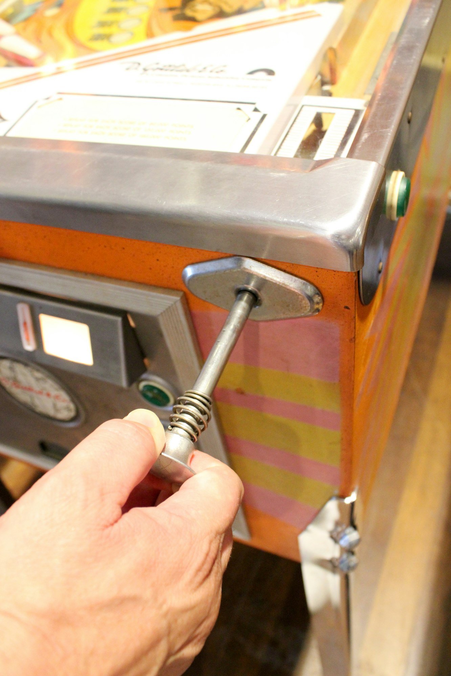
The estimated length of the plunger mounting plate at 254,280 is 0.092 m.
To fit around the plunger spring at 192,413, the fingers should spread 0.022 m.
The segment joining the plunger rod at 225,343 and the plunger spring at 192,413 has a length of 0.056 m.
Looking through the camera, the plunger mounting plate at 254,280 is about 0.463 m away.
